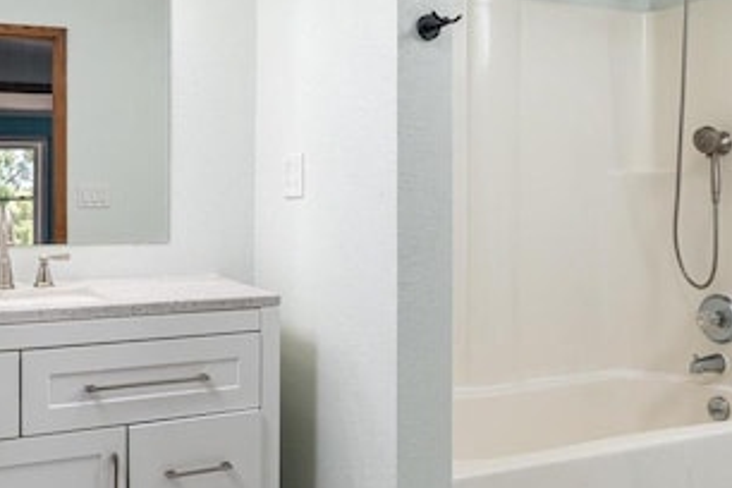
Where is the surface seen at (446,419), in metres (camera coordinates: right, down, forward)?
(0.17, 0.39, 1.81)

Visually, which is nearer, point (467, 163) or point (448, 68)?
point (448, 68)

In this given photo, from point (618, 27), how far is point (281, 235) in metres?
1.69

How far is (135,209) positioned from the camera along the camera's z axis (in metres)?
2.27

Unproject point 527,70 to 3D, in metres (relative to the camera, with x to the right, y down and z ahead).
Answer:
(0.57, -0.63, 2.94)

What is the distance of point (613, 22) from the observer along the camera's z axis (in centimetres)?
313

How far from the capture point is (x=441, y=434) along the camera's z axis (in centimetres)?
180

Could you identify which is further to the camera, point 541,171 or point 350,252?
point 541,171

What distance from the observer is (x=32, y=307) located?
1698mm

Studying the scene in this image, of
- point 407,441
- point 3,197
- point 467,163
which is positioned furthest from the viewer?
point 467,163

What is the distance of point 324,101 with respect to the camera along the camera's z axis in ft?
6.60

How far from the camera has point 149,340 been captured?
1.81m

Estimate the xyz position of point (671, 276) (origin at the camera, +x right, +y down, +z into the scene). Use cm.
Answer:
(114, 12, 316)

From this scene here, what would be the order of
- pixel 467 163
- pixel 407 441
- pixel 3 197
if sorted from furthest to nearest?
pixel 467 163 → pixel 3 197 → pixel 407 441

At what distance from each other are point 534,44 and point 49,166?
5.74 ft

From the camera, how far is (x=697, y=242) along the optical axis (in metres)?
3.07

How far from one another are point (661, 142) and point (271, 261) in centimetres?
171

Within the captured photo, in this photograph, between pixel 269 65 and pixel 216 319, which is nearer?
pixel 216 319

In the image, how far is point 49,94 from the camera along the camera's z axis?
217 centimetres

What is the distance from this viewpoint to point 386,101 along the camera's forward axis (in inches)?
68.7

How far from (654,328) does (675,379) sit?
0.73ft

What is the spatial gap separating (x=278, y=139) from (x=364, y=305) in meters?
0.64

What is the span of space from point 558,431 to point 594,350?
35cm
